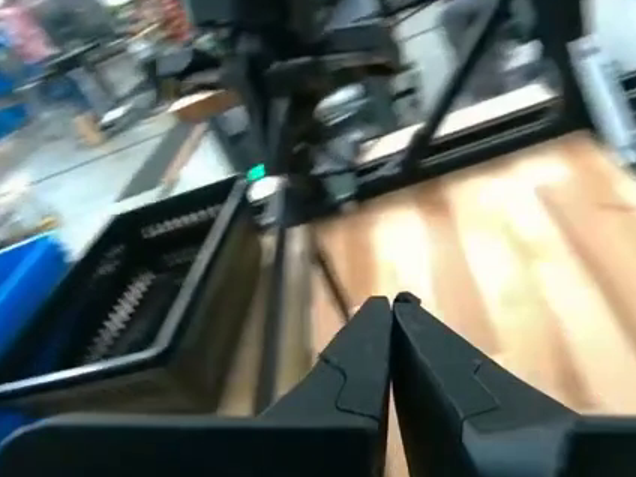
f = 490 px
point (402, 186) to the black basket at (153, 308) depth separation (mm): 316
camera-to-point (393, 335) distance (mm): 86
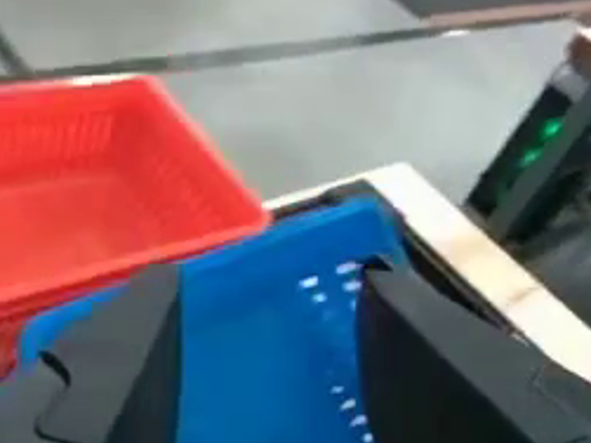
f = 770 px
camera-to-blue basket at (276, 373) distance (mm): 293
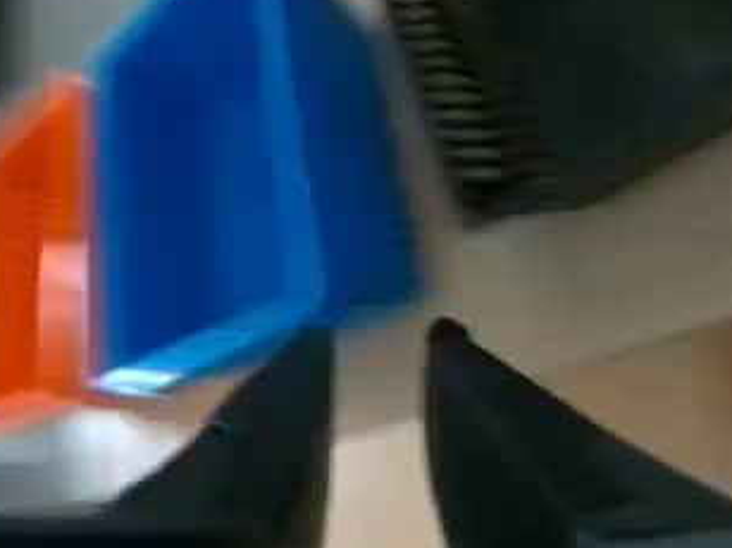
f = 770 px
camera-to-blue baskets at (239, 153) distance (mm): 334
